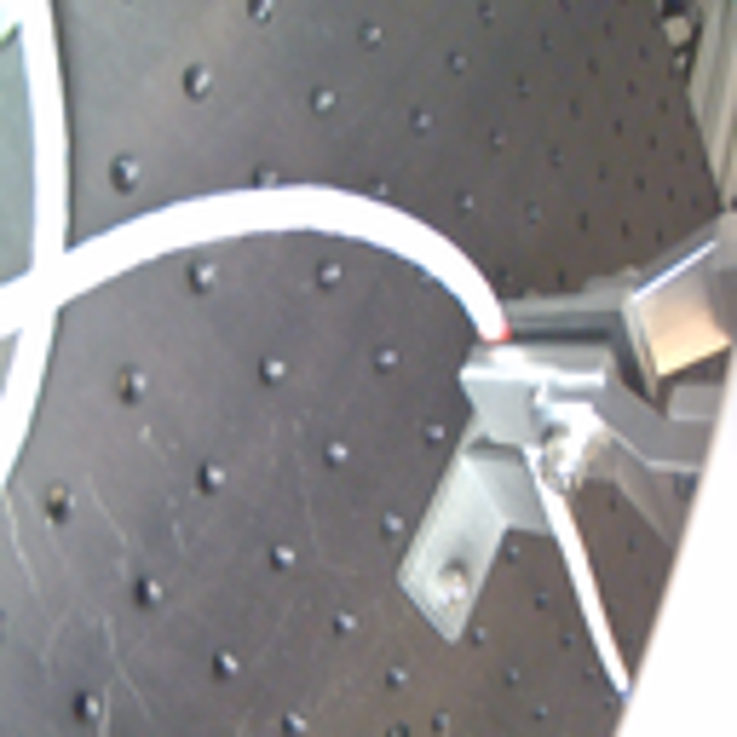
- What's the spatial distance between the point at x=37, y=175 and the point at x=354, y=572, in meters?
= 0.110
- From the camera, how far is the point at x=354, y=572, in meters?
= 0.165
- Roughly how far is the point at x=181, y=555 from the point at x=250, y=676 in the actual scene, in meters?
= 0.031
